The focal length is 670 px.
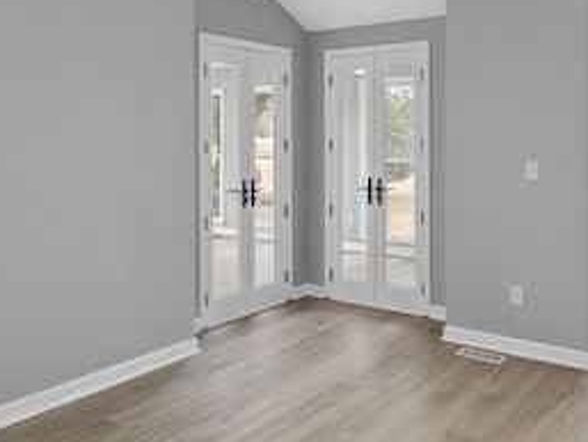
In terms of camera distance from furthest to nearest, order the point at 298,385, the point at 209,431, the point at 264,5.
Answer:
the point at 264,5 > the point at 298,385 > the point at 209,431

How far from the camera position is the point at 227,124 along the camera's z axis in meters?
5.48

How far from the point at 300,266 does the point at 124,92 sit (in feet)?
8.67

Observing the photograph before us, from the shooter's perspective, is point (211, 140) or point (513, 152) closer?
point (513, 152)

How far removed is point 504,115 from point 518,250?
0.91 metres

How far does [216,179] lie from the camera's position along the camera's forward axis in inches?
216

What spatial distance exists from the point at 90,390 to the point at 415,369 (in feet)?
6.42

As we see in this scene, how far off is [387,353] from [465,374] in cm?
62

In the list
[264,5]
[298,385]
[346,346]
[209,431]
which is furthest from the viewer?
[264,5]

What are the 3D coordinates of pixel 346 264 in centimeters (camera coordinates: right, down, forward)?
(50, 40, 604)

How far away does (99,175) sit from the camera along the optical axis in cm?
403

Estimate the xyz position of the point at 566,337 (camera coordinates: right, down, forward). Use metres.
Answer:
(1.77, 0.76, 4.15)

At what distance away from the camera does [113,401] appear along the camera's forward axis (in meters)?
3.80

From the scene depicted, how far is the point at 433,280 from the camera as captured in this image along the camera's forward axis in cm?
547

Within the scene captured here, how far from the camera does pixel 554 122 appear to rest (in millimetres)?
4179

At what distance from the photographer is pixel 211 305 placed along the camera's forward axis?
17.5ft

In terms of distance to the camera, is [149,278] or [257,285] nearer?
[149,278]

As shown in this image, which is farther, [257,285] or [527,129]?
[257,285]

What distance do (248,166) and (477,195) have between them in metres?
1.95

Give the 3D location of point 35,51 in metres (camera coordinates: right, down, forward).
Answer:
(-1.33, -0.87, 3.69)

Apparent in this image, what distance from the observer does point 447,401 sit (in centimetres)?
363

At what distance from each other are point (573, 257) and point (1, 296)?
131 inches

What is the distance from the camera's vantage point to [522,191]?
14.3 feet
